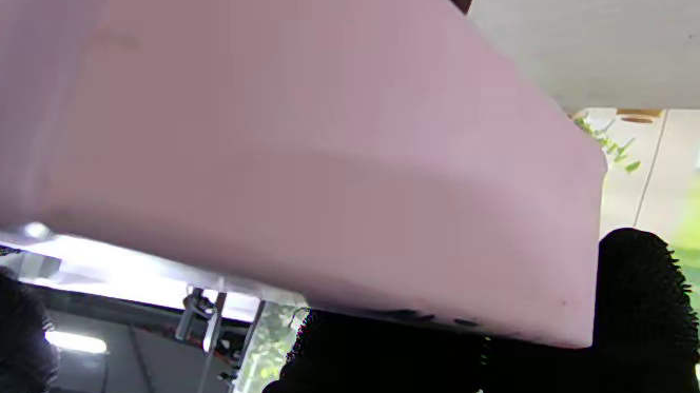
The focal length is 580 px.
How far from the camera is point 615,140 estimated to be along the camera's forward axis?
602mm

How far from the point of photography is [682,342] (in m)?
0.106

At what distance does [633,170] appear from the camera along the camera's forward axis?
0.581m

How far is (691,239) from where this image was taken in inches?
20.62

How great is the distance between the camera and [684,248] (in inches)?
20.71

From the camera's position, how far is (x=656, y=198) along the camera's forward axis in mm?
555

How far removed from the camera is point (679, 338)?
106mm

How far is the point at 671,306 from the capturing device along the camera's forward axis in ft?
0.355

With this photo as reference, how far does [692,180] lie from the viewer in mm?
529
